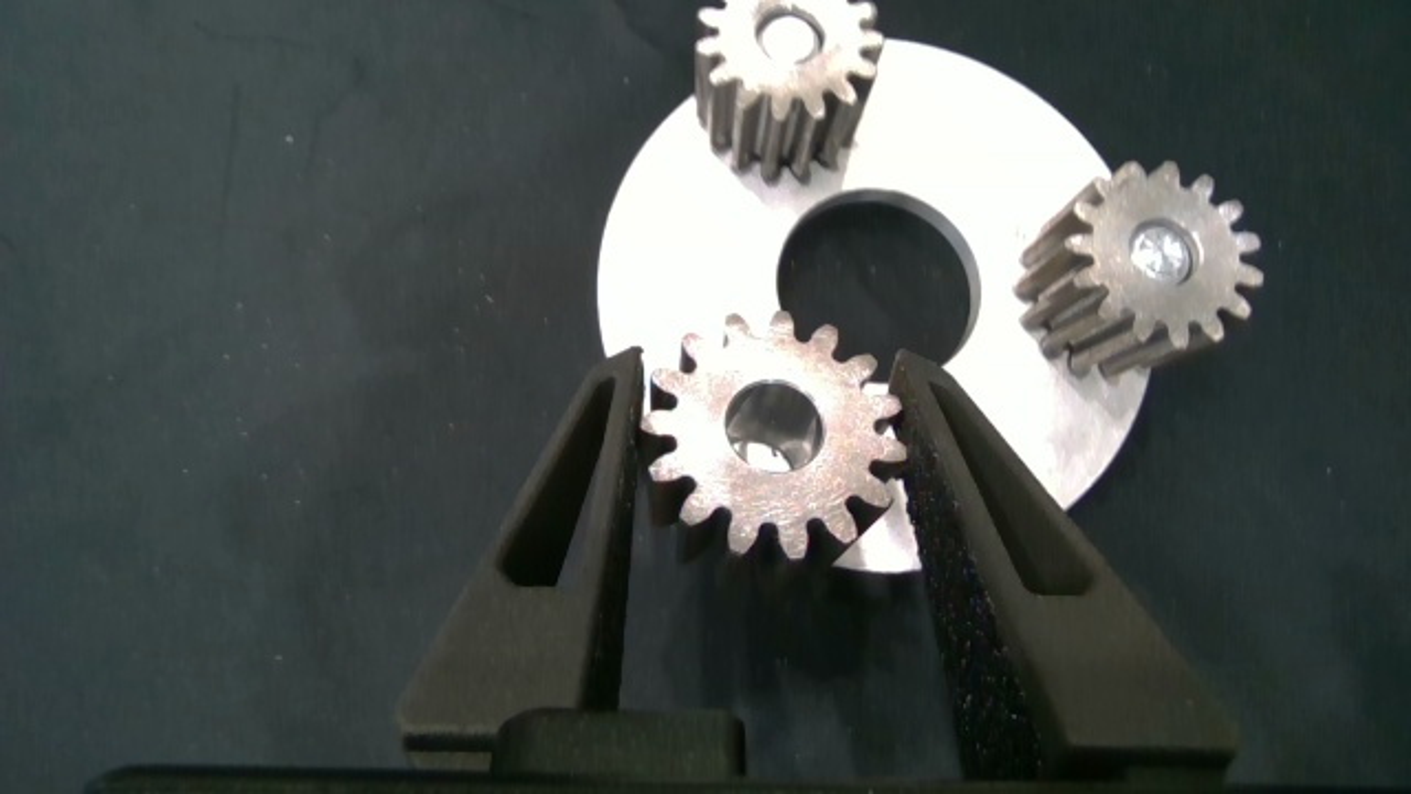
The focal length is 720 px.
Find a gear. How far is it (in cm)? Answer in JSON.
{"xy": [1134, 274], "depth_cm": 14.9}
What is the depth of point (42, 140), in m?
0.19
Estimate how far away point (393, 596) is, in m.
0.17
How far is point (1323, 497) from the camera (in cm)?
17.9
